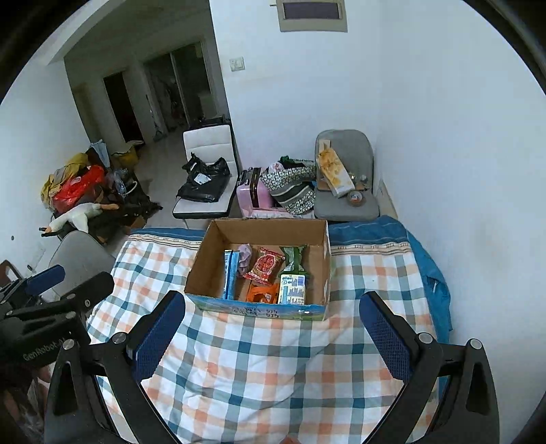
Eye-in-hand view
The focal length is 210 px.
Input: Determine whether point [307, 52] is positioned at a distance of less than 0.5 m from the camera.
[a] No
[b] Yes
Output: [a] No
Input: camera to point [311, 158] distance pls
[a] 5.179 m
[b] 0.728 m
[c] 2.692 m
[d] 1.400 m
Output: [d] 1.400 m
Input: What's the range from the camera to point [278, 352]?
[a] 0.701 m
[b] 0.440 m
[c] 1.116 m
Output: [b] 0.440 m
